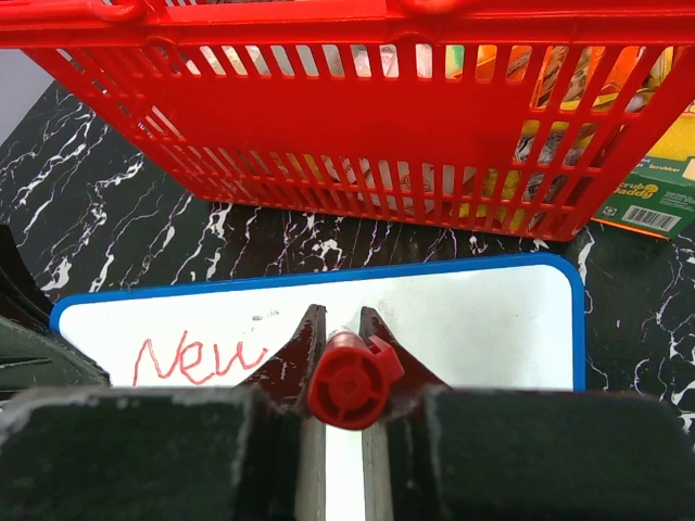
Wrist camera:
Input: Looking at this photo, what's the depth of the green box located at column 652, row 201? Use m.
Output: 0.323 m
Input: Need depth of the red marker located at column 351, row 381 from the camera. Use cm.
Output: 7.5 cm
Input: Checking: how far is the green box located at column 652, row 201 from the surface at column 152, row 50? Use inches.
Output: 14.4 in
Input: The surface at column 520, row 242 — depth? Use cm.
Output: 37.5 cm
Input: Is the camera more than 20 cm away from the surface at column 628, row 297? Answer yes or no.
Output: yes
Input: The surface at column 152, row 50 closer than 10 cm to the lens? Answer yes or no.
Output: no
